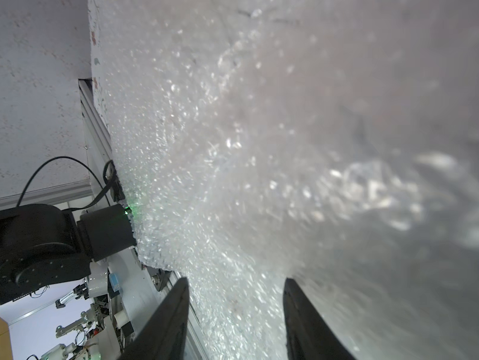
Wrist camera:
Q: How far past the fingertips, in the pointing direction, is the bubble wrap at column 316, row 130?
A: Approx. 2 cm
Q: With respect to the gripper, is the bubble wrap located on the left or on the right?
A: Right
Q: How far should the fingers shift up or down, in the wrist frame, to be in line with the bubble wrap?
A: Up 7 cm
